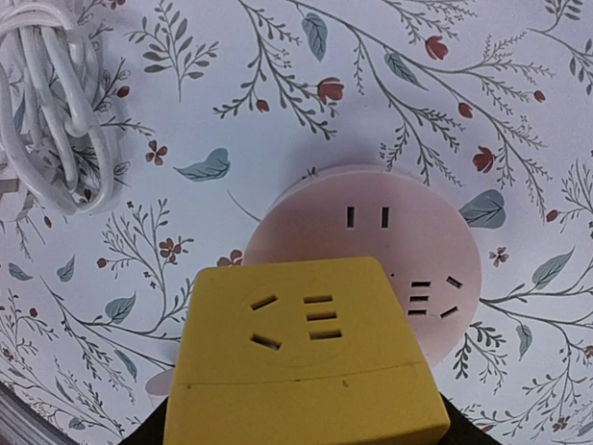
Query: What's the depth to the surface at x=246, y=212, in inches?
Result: ~6.0 in.
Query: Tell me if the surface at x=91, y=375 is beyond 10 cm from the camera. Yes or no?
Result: Yes.
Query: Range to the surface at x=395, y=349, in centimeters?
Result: ~6.9 cm.
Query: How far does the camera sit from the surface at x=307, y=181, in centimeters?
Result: ~12.5 cm.
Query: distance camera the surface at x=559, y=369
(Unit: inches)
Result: ~6.1 in.
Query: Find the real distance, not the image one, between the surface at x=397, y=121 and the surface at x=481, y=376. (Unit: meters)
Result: ~0.155 m.
